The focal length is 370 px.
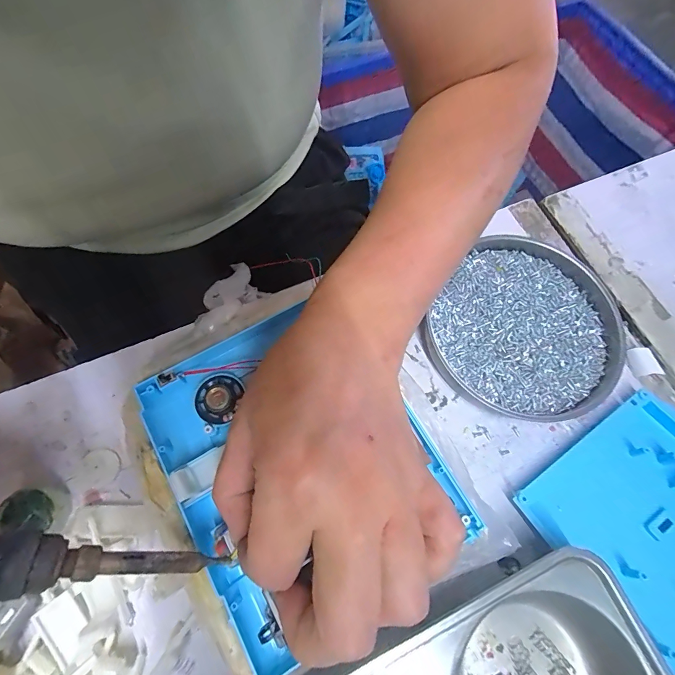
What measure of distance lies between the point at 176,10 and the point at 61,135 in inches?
3.04

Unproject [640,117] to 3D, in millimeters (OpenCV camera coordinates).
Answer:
(683, -495, 835)

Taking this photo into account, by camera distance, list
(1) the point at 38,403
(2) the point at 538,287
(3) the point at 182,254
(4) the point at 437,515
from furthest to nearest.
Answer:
(3) the point at 182,254, (2) the point at 538,287, (1) the point at 38,403, (4) the point at 437,515

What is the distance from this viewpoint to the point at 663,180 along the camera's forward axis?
13.32 inches

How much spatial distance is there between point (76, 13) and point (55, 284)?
0.299 m

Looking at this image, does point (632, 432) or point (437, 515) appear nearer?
point (437, 515)

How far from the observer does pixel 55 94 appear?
0.529ft

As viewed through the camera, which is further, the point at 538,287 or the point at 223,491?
the point at 538,287

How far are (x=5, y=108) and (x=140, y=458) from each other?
172 millimetres

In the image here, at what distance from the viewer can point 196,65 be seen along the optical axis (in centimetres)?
17.5

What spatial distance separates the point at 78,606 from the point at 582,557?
0.897ft

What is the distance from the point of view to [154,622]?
0.212 m

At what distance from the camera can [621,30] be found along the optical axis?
0.848 m

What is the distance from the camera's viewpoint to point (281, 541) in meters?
0.131

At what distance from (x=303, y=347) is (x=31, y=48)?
162 mm

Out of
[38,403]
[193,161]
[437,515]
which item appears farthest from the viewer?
[38,403]

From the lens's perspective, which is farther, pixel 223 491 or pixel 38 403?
pixel 38 403

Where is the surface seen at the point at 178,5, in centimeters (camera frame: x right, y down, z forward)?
(-6.7, -13.9, 15.5)

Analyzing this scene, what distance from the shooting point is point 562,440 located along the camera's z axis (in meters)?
0.258

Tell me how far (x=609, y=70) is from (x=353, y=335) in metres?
1.130

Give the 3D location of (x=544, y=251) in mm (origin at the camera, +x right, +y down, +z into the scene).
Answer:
(161, -67, 287)

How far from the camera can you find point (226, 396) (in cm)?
21.3

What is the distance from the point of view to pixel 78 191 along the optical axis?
0.202m
